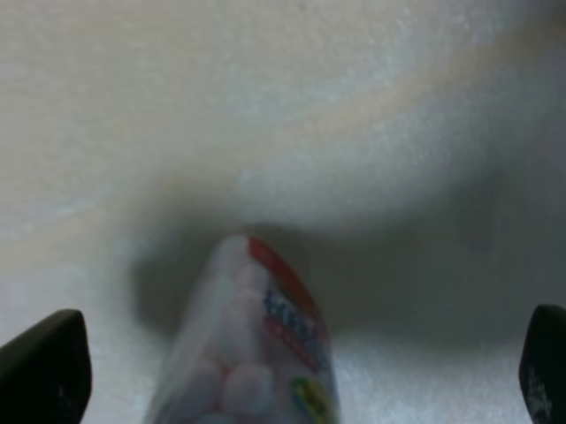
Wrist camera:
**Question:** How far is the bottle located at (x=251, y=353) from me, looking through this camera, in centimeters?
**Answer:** Somewhere near 10.9 cm.

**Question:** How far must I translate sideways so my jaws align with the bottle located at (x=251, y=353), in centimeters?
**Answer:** Just about 1.1 cm to the left.

